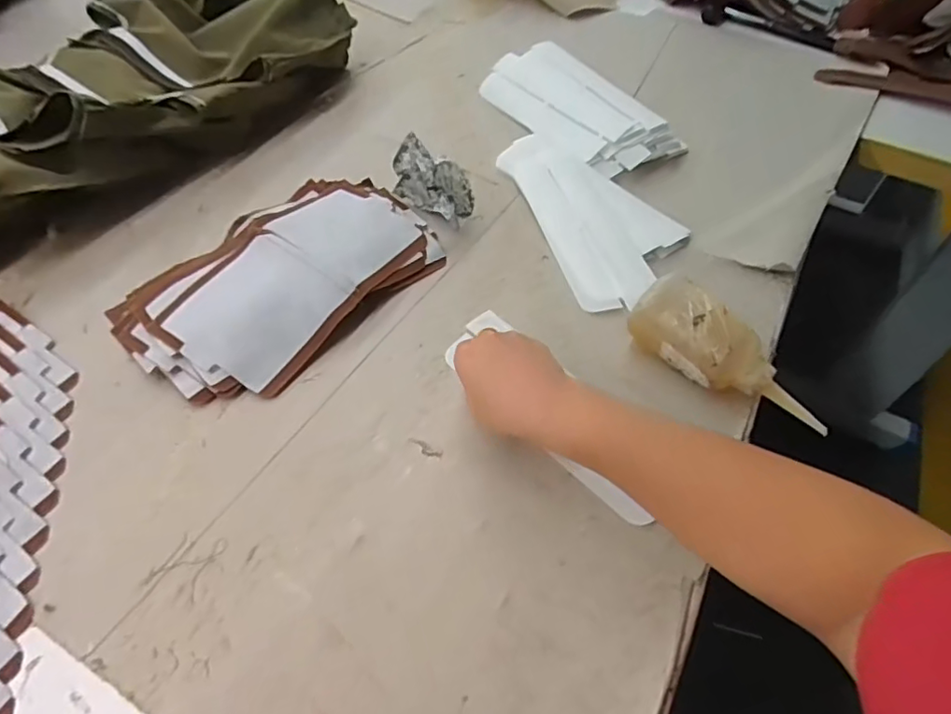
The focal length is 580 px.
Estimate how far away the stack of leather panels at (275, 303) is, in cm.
52.8
